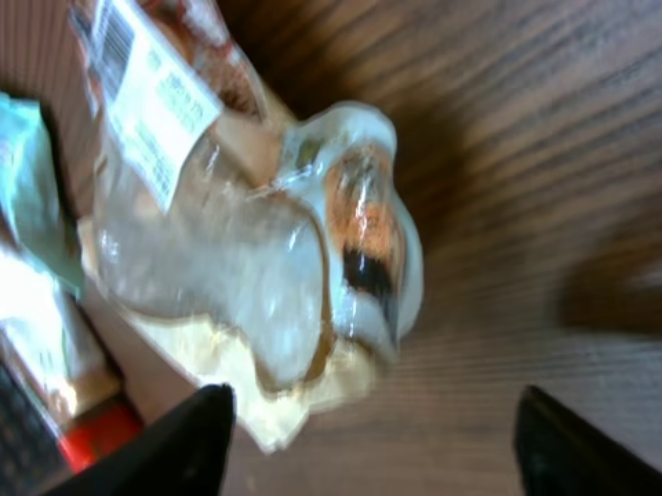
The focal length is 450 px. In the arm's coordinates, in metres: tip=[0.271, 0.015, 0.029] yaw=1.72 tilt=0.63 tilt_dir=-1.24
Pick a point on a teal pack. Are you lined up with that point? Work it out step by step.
Teal pack: at (11, 135)
Going straight down, the gripper lands at: (455, 314)
Offset right in the image: about -0.257 m
Offset up in the image: about 0.007 m
Image right, in the arm's axes = (cos(yaw), sin(yaw)) = (cos(1.72), sin(1.72)) = (-0.149, 0.989)
Image up, in the arm's axes = (-sin(yaw), cos(yaw)) = (-0.989, -0.149)
Move = offset right * image right + offset up * image up = -0.257 * (-0.149, 0.989) + 0.007 * (-0.989, -0.149) = (0.031, -0.255) m
Goal = tip + move = (0.271, 0.015) + (0.031, -0.255) = (0.302, -0.240) m
Length of the move = sqrt(0.031^2 + (-0.255)^2) = 0.257 m
Lined up (within 0.02 m)? 0.257 >= 0.02, so no
